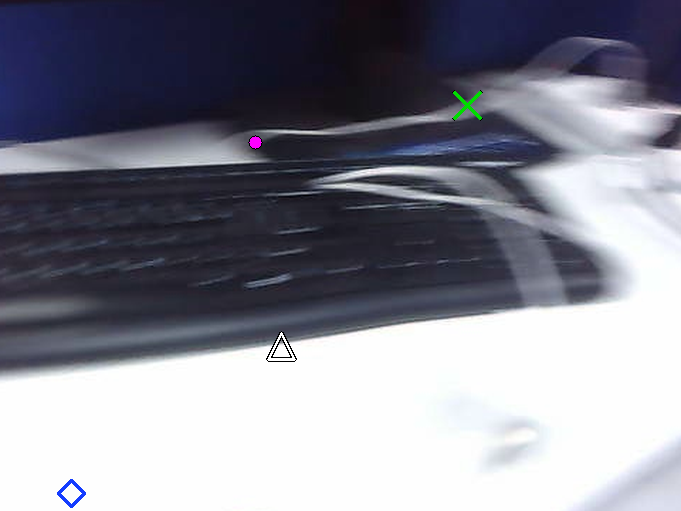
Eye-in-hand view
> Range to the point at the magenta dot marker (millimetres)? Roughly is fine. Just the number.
525
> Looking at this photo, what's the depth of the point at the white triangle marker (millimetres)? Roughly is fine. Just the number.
327
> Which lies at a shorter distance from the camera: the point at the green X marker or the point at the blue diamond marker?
point at the blue diamond marker
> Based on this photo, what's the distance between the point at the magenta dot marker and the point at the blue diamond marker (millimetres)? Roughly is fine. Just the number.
341
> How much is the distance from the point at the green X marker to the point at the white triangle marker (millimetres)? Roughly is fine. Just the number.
381
